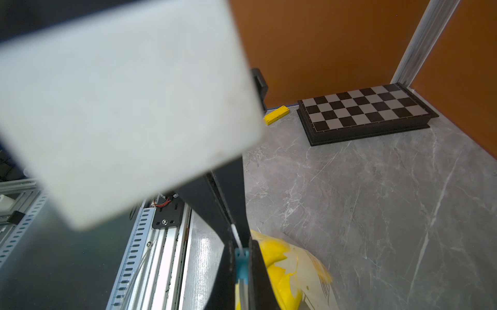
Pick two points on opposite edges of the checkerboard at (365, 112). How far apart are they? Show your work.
Physical span ~ 31.7 cm
Opposite edges: (306, 122), (423, 103)
Apparent span = sqrt((423 - 306)**2 + (122 - 103)**2) = 119 px
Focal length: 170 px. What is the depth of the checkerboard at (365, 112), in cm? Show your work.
Distance from the camera = focal length * physical span / apparent span = 170 * 31.7 / 119 = 45.3 cm
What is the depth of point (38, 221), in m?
0.489
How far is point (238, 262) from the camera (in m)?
0.090
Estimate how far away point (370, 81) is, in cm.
62.4
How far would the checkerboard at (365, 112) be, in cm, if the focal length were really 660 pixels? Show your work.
Distance from the camera = focal length * physical span / apparent span = 660 * 31.7 / 119 = 175.8 cm
